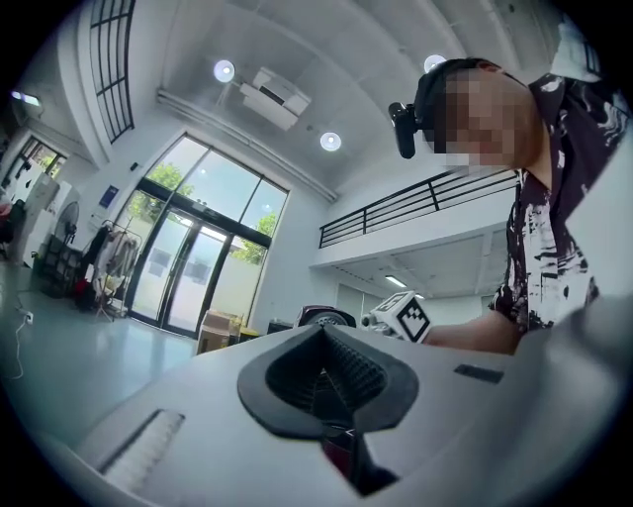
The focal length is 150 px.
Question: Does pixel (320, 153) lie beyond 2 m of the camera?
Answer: yes

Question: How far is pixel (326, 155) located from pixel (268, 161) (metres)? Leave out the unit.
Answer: 1.96

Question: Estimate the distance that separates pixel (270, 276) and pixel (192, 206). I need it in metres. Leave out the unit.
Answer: 2.44

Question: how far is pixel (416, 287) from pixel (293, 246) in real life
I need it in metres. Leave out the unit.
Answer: 4.55

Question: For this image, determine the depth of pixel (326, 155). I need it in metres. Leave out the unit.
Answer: 4.54

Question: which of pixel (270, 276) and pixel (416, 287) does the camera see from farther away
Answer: pixel (416, 287)

